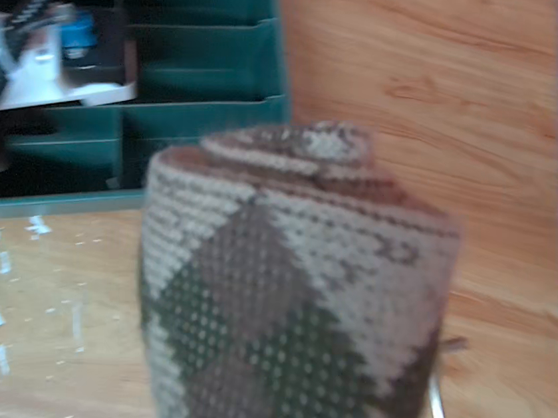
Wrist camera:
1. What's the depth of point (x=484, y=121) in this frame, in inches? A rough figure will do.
17 inches
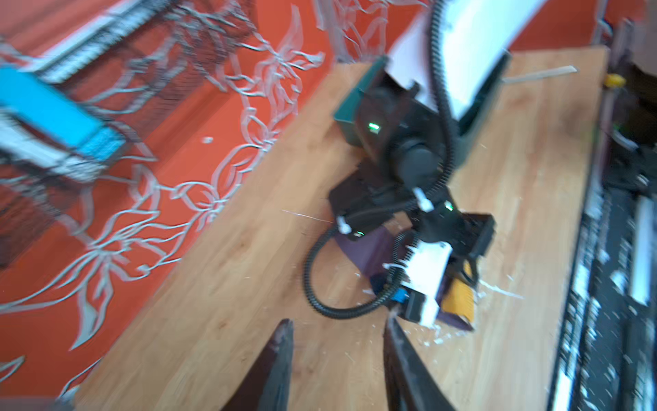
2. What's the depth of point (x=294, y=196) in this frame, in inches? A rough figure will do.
22 inches
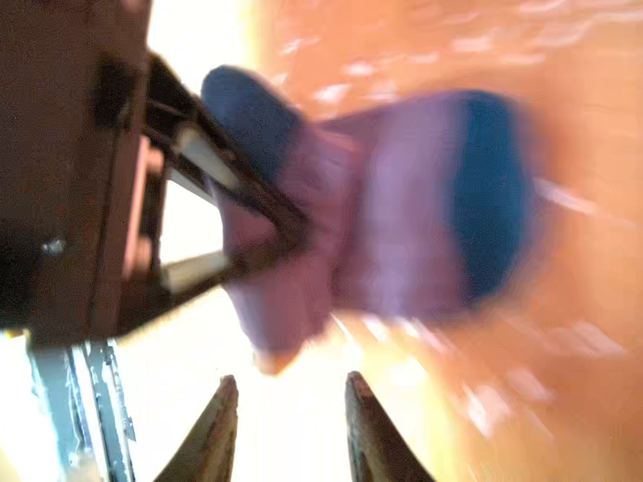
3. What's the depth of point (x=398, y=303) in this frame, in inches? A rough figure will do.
5 inches
